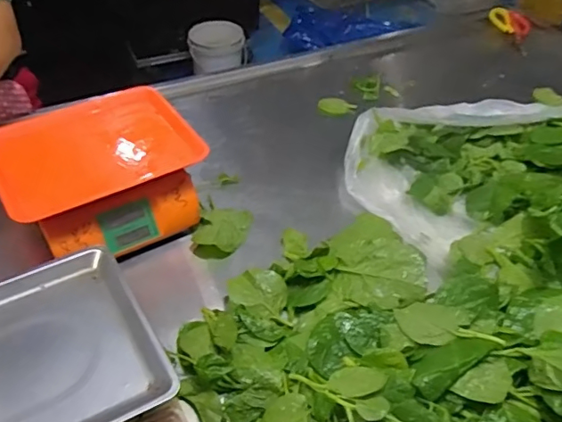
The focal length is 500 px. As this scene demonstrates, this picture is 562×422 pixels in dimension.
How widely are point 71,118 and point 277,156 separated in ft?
1.231

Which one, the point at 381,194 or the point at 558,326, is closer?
the point at 558,326

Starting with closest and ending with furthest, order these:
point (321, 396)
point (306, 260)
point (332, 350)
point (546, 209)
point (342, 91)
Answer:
point (321, 396) < point (332, 350) < point (306, 260) < point (546, 209) < point (342, 91)

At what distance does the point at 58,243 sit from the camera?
2.280 feet

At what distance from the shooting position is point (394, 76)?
46.80 inches

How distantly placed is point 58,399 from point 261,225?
44.2 cm

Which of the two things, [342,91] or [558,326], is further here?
[342,91]

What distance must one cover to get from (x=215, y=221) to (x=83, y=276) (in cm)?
25.8

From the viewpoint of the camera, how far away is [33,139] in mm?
752

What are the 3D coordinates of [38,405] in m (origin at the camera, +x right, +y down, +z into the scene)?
(-0.257, 0.205, 0.485)

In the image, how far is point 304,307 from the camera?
69.0cm

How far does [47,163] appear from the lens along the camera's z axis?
2.376 feet

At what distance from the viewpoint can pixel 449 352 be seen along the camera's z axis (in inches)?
24.23

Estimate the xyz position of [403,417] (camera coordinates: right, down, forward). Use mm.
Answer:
(136, 232, 546)

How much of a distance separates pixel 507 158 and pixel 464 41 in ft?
1.589

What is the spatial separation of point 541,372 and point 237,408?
358 mm

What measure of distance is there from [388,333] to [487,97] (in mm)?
637

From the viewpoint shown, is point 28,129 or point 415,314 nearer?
point 415,314

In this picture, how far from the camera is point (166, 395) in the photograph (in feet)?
1.598

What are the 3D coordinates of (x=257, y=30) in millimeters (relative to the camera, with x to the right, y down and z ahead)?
(-130, -846, 2649)

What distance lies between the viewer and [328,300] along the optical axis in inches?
27.42

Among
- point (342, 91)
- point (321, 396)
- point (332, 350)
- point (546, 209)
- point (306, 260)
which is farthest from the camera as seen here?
point (342, 91)

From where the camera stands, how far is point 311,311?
0.686m
